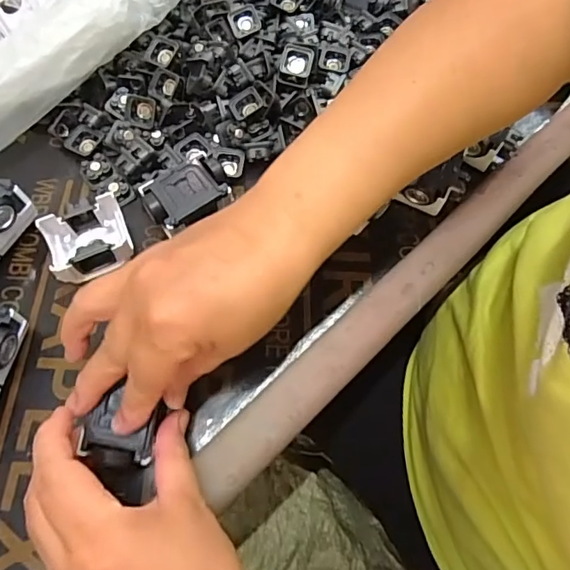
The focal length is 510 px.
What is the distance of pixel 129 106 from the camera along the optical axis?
0.410 meters

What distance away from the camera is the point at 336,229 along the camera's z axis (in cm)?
27.9

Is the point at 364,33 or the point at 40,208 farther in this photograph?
the point at 364,33

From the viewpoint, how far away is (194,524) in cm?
28.9

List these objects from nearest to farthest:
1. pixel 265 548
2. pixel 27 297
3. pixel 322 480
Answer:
pixel 27 297 → pixel 265 548 → pixel 322 480

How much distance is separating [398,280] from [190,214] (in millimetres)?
157

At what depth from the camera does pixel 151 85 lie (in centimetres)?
41.9

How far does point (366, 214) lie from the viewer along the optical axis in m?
0.283

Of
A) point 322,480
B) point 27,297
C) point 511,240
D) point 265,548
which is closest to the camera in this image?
point 27,297

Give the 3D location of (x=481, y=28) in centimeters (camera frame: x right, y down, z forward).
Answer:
(10.6, -13.9, 25.5)

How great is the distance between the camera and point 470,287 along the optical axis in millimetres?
436

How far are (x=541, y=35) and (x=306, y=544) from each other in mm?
485

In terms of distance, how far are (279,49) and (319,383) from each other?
29.0cm

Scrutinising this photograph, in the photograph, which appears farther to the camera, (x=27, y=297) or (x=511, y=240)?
(x=511, y=240)

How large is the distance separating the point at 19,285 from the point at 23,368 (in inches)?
2.46

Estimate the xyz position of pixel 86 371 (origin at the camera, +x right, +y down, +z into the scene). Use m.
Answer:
(-0.115, 0.045, 0.306)

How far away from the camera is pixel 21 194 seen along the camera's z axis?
365 millimetres

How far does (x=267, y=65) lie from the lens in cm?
42.2

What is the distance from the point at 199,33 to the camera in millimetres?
437

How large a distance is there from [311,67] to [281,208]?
0.210 m

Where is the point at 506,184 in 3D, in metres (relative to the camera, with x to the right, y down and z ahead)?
(0.176, -0.085, 0.407)

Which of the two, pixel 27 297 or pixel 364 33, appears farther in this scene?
pixel 364 33

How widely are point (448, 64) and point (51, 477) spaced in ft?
0.961
